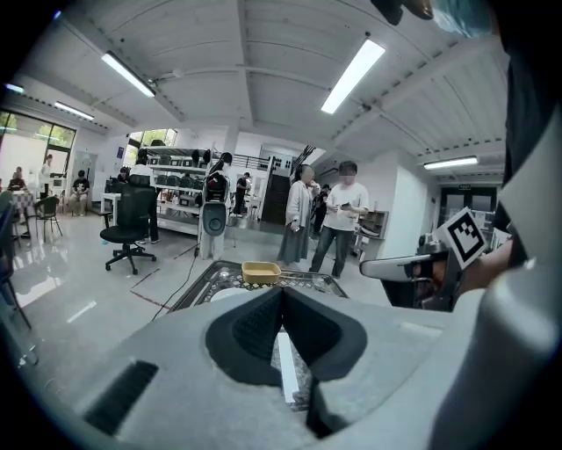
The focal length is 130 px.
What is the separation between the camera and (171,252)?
1.718 m

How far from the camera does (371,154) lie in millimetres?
2993

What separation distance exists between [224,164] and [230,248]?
4.961 feet

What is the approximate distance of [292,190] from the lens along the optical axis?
1653 mm

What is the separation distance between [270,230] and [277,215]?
1749mm

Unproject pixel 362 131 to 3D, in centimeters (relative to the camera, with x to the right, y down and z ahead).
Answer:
(172.4, -188.5, 221.1)

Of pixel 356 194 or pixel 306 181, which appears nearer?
pixel 356 194

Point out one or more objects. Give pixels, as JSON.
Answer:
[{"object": "dish", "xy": [262, 272]}, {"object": "plate", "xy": [229, 293]}]

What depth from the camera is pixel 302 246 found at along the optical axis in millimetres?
1724

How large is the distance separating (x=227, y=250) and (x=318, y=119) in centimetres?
316.9

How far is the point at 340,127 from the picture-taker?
7.779 ft

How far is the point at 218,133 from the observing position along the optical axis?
14.217ft

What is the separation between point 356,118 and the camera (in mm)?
1920

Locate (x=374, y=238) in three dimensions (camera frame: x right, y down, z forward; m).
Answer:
(2.014, 0.378, 2.472)

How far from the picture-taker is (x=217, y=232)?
5.320ft

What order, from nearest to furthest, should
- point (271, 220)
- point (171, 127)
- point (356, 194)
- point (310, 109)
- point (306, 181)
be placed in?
point (356, 194) → point (306, 181) → point (310, 109) → point (171, 127) → point (271, 220)

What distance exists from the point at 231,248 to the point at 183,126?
3.364 m

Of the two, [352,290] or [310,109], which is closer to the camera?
[352,290]
